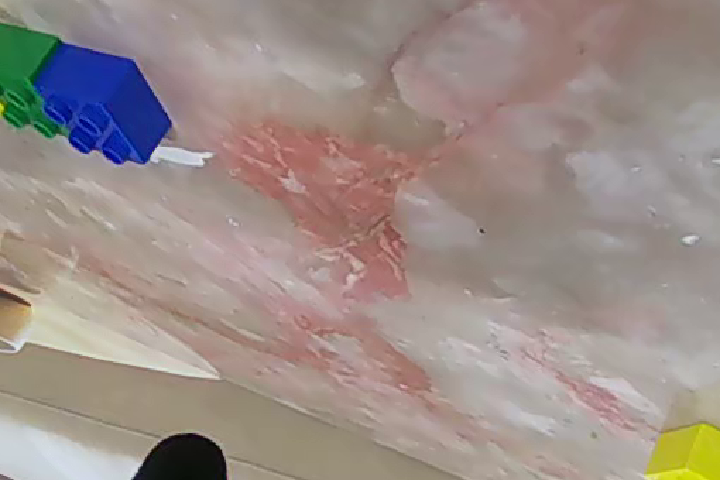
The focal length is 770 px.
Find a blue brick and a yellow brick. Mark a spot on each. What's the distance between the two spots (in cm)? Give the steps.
Blue brick: at (96, 93), depth: about 24.1 cm
Yellow brick: at (710, 470), depth: about 26.9 cm
Offset in the image plane: about 24.2 cm
Depth offset = 26.9 - 24.1 = 2.8 cm
Straight-line distance = sqrt(offset in the image plane^2 + depth offset^2) = sqrt(24.2^2 + 2.8^2) = 24.4 cm
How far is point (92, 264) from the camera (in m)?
0.482
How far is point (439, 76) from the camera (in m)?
0.179
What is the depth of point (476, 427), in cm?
40.1
